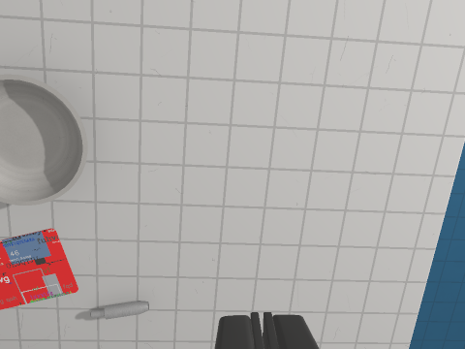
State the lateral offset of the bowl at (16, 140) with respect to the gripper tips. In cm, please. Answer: Looks like 13.1 cm left.
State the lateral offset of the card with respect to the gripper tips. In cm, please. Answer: Looks like 15.2 cm left.
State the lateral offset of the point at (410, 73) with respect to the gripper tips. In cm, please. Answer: Looks like 12.1 cm right.
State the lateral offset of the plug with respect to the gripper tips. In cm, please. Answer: Looks like 7.3 cm left.
